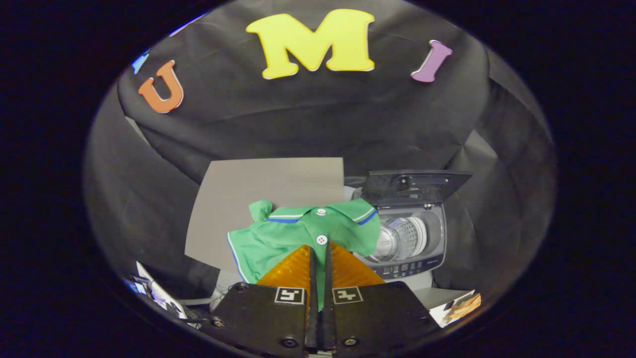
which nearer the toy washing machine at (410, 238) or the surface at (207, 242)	The surface at (207, 242).
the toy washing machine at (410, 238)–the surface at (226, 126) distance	99.2 cm.
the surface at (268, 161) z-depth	36.4 cm.
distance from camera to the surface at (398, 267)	41.8 cm.
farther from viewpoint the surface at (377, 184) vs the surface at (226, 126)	The surface at (226, 126).
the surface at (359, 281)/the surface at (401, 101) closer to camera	The surface at (359, 281).
